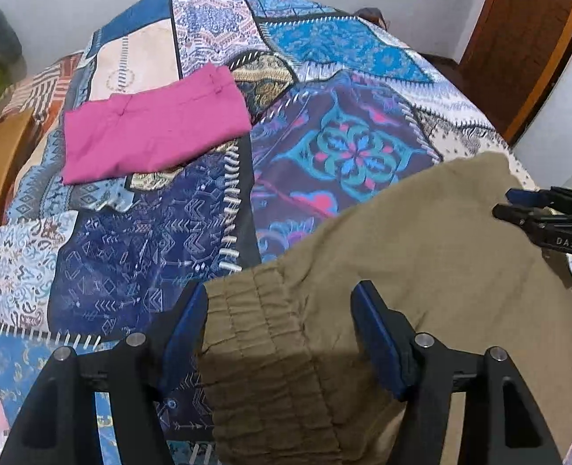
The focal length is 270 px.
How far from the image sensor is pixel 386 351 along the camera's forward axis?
74mm

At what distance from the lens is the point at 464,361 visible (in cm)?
6.5

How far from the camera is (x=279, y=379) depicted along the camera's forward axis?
0.101 metres

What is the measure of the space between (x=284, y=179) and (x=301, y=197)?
19 mm

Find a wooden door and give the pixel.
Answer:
[531, 28]

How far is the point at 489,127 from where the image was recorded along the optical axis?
1.069ft

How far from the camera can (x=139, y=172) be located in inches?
11.18

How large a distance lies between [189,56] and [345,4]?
1.363 metres

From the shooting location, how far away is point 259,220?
0.577ft

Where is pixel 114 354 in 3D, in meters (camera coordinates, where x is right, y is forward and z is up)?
(-0.049, 0.062, -0.036)

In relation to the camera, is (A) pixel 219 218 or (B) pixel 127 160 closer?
(A) pixel 219 218

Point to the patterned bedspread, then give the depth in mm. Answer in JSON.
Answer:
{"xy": [172, 214], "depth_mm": 195}

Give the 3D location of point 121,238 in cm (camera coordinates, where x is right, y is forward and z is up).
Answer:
(-15.1, 21.7, -0.8)

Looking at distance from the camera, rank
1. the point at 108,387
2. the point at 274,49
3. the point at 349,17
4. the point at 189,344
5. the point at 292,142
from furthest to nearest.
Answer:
1. the point at 349,17
2. the point at 274,49
3. the point at 292,142
4. the point at 189,344
5. the point at 108,387

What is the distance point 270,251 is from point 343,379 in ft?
0.287

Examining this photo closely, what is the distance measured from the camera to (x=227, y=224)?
180 millimetres

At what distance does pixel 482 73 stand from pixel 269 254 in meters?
2.340

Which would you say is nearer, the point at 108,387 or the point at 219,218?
the point at 108,387

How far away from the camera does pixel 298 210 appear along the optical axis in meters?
0.181
